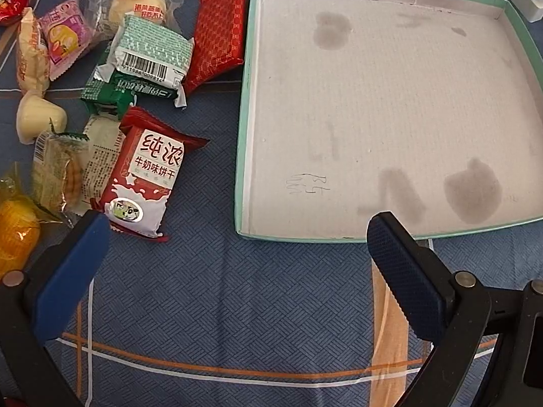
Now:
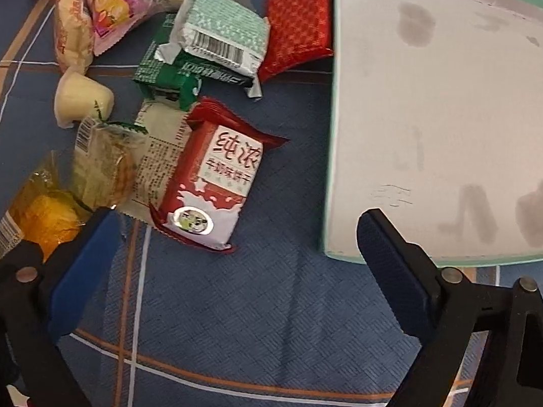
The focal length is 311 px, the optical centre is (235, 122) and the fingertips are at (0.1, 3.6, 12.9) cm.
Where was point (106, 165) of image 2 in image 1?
[57, 169]
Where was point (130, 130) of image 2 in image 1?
[75, 138]
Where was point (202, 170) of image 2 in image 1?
[131, 166]
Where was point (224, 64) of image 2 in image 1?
[150, 79]
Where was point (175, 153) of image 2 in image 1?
[114, 157]
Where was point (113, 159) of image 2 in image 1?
[62, 163]
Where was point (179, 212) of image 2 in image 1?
[114, 203]
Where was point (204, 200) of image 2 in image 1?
[135, 192]
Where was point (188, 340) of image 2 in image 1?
[134, 324]
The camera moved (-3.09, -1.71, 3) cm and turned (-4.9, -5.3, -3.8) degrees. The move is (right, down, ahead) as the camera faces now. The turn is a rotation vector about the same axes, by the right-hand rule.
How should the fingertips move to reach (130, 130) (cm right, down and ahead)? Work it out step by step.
Match in image 1: (75, 138)
Lens distortion: significant, but it mostly cancels in the depth
Without the rotation = (75, 138) rotated by (4.9, 5.3, 3.8) degrees = (110, 102)
Shift in y = 102 − 130 = -28 px
Pixels from centre = 102 − 122 = -20 px
Depth = (focal length × move down − pixels from centre × move ahead) / shift = (311 × (-1.71) − (-20) × 3) / (-28) = (-531.81 − (-60)) / (-28) = -471.81 / (-28) = 16.9 cm
Right of the camera ≈ -6.0 cm
Down from the camera ≈ 0.5 cm
Offset = (right, down, depth) − fingertips = (-6.0, 0.5, 16.9) − (0.1, 3.6, 12.9) = (-6.1, -3.1, 4.0) cm
If I closed now, would that point be between the fingertips? no
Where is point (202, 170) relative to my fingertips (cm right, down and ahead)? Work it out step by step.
Match in image 1: (131, 166)
Lens distortion: too large to triangulate
Estimated depth ≈ 15.9 cm
Right of the camera = (x − centre x) × depth / focal length = (202 − 235) × 15.9 / 311 = -1.7 cm
Down from the camera = (y − centre y) × depth / focal length = (170 − 122) × 15.9 / 311 = 2.5 cm
Offset = (right, down, depth) − fingertips = (-1.7, 2.5, 15.9) − (0.1, 3.6, 12.9) = (-1.8, -1.1, 3.0) cm
If I closed now, would that point be between the fingertips? no
